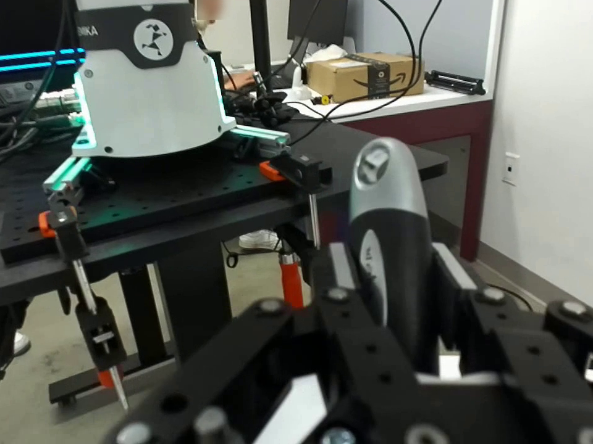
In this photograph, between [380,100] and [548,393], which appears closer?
[548,393]

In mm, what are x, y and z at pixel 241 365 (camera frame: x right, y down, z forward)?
(-12, 30, 96)

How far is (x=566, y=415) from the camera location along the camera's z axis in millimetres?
76

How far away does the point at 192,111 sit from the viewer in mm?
471

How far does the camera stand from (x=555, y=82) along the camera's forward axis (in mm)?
1496

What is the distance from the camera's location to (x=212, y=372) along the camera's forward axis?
9.4 cm

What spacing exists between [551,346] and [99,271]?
0.32 m

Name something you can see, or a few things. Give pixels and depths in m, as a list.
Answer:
- black serving spoon (401,246): 0.151 m

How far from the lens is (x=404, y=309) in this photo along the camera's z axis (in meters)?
0.15

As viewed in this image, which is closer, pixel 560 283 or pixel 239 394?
pixel 239 394

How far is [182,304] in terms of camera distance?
49.5cm

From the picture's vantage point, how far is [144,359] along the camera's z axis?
4.534 feet

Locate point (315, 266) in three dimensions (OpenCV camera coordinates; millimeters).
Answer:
(6, 15, 153)

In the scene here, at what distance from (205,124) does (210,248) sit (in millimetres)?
133

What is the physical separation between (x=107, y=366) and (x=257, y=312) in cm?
27.8

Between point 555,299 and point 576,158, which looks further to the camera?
point 555,299

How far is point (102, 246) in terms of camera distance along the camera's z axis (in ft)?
1.19

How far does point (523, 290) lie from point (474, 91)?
0.83 metres
